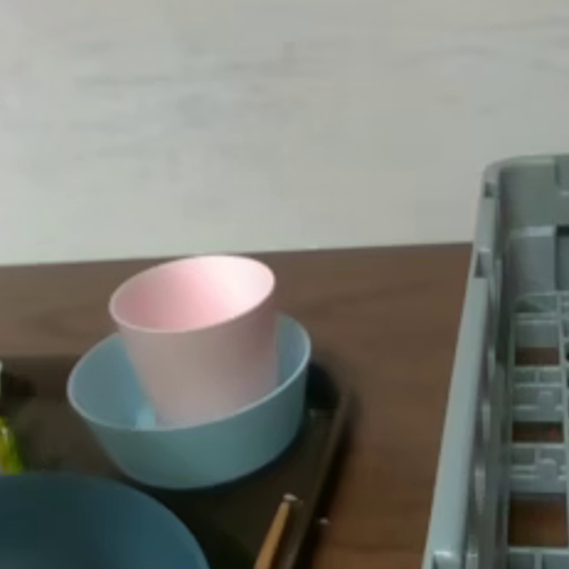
From the lens, the pink cup is about 14.0 inches away.
In reality, the pink cup is 2.7 inches wide.
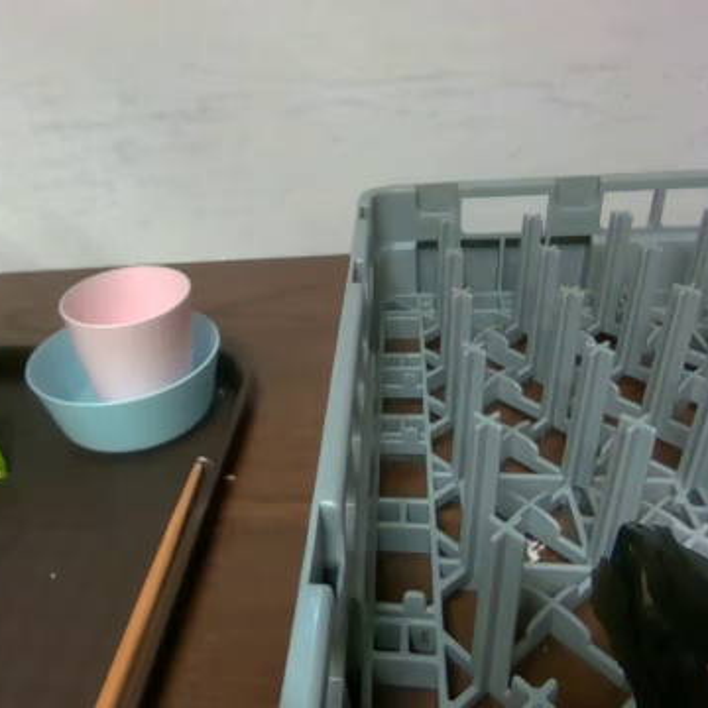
From the lens, the pink cup is about 13.5 inches away.
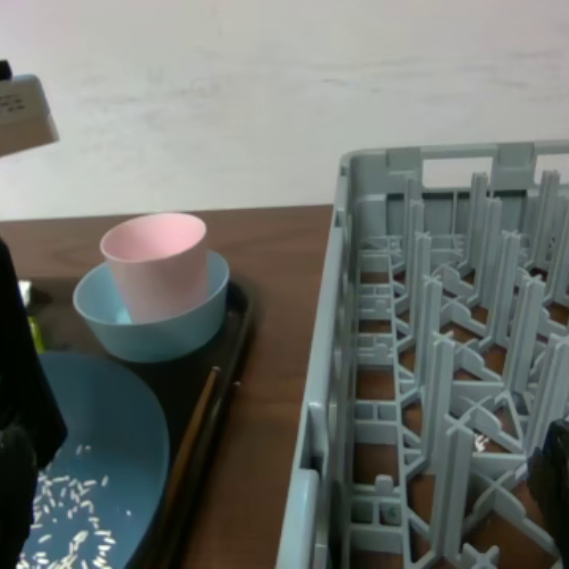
From the lens, the light blue bowl at pixel (x=160, y=340) is about 14.2 inches away.
